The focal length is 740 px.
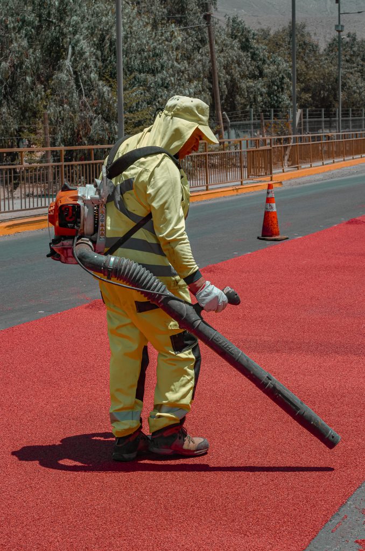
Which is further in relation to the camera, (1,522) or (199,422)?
(199,422)

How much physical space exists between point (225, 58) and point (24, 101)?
935 inches

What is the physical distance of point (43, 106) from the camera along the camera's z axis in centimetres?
2586

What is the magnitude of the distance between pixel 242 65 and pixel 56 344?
45163mm

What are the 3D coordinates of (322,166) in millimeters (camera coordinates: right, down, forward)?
(5556, -4336, 29266)

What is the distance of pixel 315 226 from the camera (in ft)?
45.7

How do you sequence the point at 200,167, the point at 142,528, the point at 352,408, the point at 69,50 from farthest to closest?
the point at 69,50
the point at 200,167
the point at 352,408
the point at 142,528

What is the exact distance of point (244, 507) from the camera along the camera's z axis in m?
3.39

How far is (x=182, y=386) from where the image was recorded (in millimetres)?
3797

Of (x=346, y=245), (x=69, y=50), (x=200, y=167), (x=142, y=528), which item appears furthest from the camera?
(x=69, y=50)

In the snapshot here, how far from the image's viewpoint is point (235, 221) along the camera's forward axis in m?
15.2

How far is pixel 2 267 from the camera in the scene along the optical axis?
34.7 ft

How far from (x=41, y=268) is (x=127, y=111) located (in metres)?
18.9

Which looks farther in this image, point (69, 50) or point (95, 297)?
point (69, 50)

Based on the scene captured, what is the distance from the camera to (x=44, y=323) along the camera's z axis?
7082 mm

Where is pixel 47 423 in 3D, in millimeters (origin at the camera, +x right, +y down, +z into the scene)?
(-831, 910, 4516)

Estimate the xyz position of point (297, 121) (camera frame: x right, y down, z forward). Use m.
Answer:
(7.54, -10.03, 48.03)

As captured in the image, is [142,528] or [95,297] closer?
[142,528]

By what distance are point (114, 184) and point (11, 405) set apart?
1.86 meters

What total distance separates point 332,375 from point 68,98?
21.6 m

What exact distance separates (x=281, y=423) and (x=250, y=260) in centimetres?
602

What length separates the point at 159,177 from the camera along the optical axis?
361 cm

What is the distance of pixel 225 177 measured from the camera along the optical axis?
2205 centimetres
